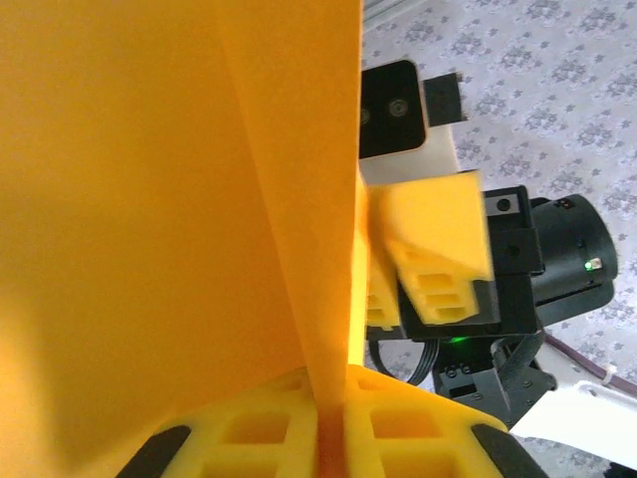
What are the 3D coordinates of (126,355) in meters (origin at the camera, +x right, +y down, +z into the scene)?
(-0.057, 0.033, 0.112)

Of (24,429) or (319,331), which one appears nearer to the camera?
(319,331)

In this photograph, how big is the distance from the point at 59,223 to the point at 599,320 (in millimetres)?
690

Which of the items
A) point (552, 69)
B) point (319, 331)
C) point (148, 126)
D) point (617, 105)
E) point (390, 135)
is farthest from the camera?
point (552, 69)

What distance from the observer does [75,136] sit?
4.07 inches

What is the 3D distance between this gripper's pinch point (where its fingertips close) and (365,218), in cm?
4.5

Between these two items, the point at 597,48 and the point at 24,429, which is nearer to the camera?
the point at 24,429

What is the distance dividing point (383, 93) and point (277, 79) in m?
0.140

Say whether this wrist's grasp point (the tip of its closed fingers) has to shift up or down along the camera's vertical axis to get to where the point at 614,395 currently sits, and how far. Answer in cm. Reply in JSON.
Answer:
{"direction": "down", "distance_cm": 7.6}

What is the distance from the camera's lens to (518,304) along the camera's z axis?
156mm

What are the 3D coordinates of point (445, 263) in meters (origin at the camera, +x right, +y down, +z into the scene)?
(0.034, 0.007, 0.108)

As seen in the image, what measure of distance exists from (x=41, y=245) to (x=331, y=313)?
0.313 ft

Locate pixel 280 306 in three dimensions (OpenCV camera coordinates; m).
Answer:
(-0.012, 0.018, 0.105)

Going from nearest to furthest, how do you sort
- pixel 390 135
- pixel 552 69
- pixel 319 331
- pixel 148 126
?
pixel 319 331, pixel 148 126, pixel 390 135, pixel 552 69

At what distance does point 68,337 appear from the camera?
113 millimetres

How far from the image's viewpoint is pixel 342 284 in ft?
0.203

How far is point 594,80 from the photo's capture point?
582mm

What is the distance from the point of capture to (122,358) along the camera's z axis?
0.368ft

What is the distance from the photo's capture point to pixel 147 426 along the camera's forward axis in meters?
0.116

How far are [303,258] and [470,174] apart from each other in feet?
0.241

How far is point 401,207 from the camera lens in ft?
0.342

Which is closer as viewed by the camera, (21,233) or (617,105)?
(21,233)

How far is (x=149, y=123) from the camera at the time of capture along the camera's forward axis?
10.0cm

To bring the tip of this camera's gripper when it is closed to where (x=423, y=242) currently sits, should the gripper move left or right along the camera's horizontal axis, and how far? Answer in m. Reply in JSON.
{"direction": "right", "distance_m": 0.025}

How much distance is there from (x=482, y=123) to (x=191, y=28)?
2.175 ft

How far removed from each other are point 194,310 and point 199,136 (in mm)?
46

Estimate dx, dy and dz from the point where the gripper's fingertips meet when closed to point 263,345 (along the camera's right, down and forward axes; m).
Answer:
(-0.018, -0.006, 0.015)
